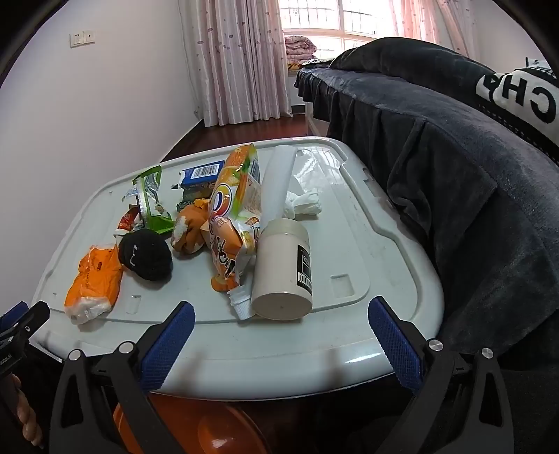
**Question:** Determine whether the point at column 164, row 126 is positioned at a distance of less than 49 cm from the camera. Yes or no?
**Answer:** No.

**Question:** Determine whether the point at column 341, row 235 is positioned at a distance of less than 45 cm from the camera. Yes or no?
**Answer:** Yes.

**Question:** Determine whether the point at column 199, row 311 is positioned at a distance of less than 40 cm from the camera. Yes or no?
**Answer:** Yes.

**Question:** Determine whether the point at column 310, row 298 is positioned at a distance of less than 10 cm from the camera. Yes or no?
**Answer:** No.

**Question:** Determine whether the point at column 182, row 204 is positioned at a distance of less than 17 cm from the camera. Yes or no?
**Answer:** No.

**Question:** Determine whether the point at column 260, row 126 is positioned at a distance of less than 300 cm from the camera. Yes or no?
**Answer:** Yes.

